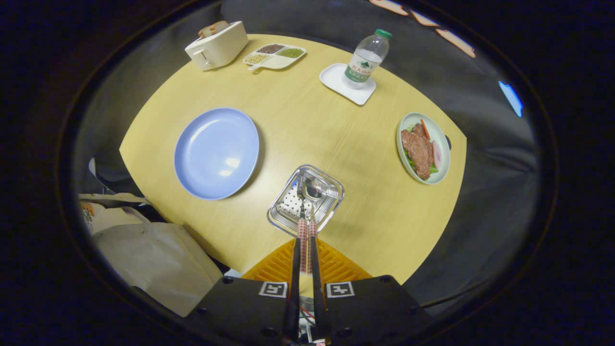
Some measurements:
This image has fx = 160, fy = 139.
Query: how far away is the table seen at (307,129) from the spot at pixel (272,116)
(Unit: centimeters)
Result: 8.6 centimeters
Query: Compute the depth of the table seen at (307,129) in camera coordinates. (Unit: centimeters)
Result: 31.5 centimeters
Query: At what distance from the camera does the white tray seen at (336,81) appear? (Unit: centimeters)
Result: 32.3 centimeters
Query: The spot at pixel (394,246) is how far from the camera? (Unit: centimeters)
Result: 31.6 centimeters
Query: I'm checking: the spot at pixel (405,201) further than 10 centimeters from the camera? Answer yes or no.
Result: Yes
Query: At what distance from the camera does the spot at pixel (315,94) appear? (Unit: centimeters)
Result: 31.9 centimeters
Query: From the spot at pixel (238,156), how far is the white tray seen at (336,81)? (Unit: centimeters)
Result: 31.4 centimeters
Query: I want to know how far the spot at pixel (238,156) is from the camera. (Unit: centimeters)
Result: 29.5 centimeters
